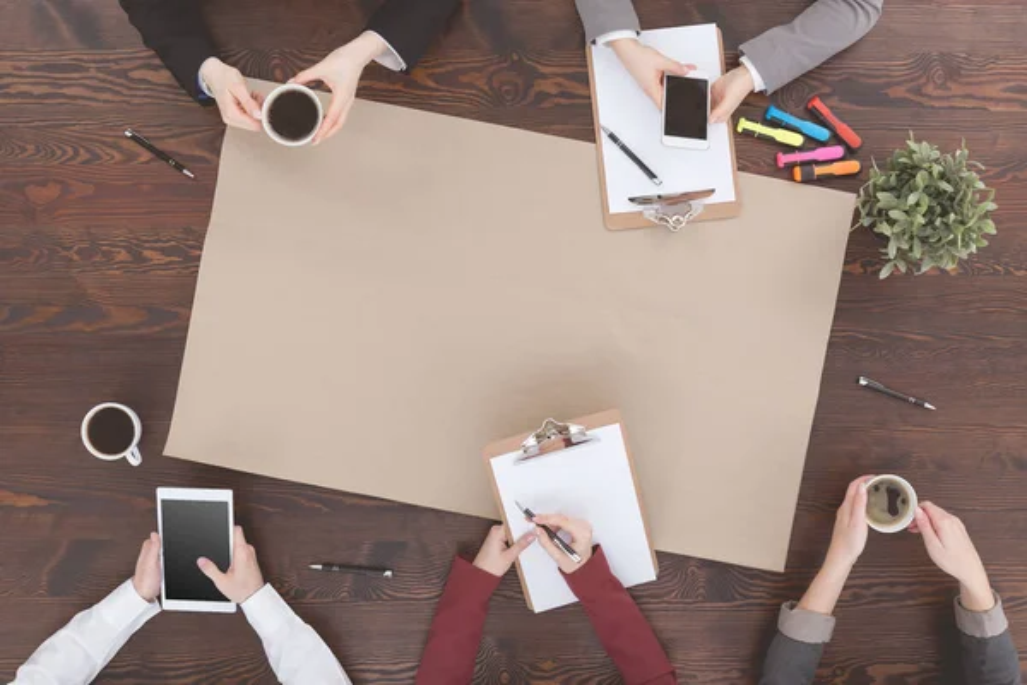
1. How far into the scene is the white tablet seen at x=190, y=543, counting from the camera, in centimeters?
170.3 cm.
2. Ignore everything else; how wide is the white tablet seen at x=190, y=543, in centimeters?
11.4 cm.
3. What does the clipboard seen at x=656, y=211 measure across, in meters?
0.256 m.
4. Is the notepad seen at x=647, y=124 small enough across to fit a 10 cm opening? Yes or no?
No.
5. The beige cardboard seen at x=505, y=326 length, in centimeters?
103.9 cm.
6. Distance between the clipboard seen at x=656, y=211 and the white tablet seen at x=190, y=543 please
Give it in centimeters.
95.0 cm.
